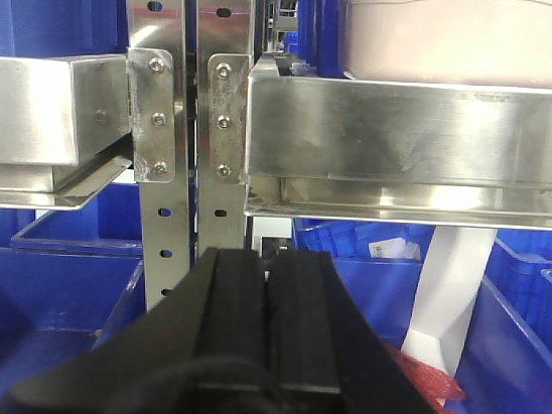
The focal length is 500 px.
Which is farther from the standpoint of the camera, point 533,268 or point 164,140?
point 533,268

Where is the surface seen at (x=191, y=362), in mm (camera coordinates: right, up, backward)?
(-12, -22, -71)

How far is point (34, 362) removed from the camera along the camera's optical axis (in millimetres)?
944

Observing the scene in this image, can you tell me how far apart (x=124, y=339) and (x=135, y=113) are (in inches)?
15.24

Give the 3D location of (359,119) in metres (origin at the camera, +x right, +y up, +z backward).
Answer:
(0.052, 0.055, -0.313)

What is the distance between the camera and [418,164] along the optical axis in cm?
33.1

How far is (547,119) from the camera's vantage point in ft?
1.049

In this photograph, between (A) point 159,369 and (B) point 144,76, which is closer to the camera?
(A) point 159,369

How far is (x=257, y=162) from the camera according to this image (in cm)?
32.5

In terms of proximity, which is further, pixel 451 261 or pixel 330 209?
pixel 451 261

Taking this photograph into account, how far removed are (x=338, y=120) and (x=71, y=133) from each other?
17.1 cm

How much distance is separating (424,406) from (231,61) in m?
0.377

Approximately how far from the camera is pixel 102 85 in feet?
1.184

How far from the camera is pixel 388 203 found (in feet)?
1.164

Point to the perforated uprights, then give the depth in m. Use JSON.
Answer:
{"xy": [155, 230], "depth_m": 0.507}

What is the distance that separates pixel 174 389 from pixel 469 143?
0.303m

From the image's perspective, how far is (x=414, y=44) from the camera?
1.690ft

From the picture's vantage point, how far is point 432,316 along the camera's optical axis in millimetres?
965
